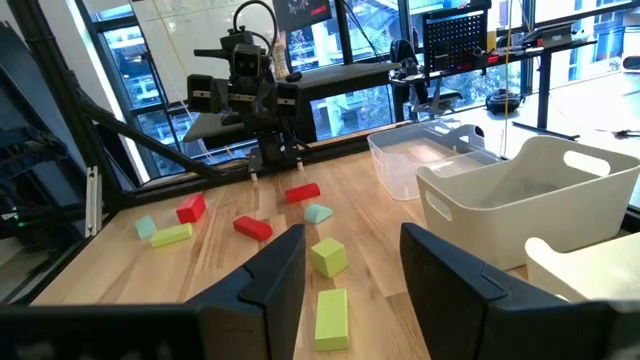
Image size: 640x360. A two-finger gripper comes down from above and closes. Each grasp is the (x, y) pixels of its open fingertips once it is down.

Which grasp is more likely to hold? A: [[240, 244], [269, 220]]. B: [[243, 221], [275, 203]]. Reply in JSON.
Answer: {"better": "A", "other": "finger_hits_object"}

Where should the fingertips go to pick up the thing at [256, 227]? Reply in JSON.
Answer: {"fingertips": [[226, 236], [279, 223]]}

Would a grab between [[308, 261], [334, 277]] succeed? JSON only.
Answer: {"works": true}

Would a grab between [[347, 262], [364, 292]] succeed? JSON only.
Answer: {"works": false, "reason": "finger_hits_object"}

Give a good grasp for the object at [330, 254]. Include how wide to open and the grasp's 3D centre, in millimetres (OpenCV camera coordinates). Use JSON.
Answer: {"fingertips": [[312, 274], [347, 252]], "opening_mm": 53, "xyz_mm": [5, 98, 390]}

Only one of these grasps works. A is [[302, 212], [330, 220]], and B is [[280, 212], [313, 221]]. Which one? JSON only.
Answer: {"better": "A", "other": "finger_hits_object"}

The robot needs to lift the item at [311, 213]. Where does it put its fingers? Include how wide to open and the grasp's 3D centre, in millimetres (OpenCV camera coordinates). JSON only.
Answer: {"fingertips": [[300, 211], [333, 219]], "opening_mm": 69, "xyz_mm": [-15, 55, 517]}

